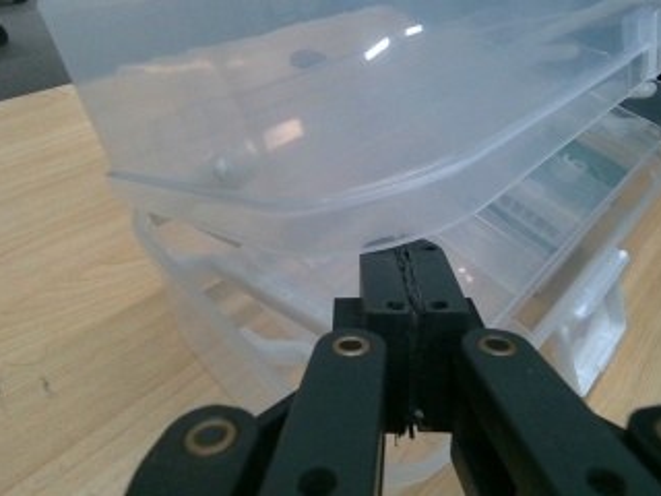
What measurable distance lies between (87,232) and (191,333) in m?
0.126

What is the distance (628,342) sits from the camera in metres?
0.313

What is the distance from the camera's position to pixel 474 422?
0.235ft

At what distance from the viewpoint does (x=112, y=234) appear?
1.095ft

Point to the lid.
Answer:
[327,114]

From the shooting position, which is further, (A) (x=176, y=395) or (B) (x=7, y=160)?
(B) (x=7, y=160)

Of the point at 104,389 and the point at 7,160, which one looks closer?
the point at 104,389

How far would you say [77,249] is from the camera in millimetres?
322

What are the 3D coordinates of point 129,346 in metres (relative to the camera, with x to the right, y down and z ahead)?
(-0.123, 0.060, 0.279)

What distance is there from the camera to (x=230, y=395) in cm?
26.3

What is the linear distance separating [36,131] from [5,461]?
284mm

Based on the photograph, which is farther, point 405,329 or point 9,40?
point 9,40

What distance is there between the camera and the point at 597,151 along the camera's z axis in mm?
311

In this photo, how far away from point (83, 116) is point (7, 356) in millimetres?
241

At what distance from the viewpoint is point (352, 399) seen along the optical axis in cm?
6.1

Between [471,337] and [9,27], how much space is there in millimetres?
2026

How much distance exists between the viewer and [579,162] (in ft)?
1.046

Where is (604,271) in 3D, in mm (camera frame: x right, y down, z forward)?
(142, 12, 226)
